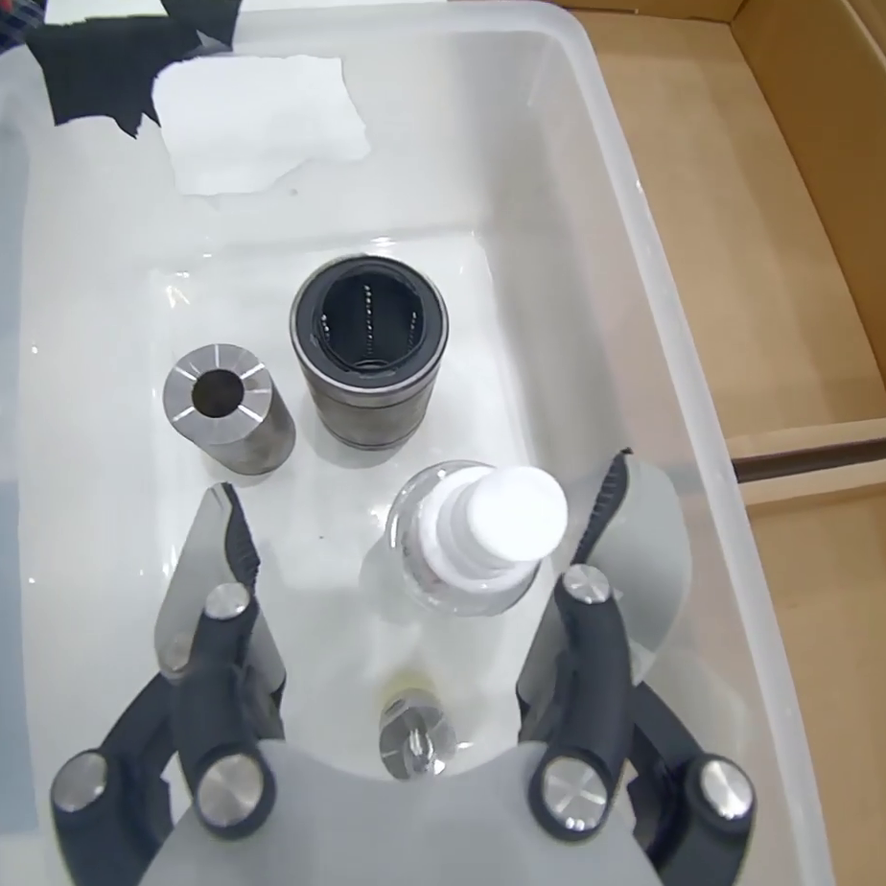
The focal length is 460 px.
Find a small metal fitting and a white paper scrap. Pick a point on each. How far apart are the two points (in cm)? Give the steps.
Small metal fitting: at (413, 733), depth ≈ 14.4 cm
White paper scrap: at (257, 121), depth ≈ 16.4 cm
Gap across the image ≈ 22.1 cm
Depth gap = 16.4 − 14.4 = 2.0 cm
Straight-line distance = √(gap across the image² + depth gap²) = √(22.1² + 2.0²) = 22.2 cm
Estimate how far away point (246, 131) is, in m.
0.168
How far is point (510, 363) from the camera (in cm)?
22.5
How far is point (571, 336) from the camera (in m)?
0.176
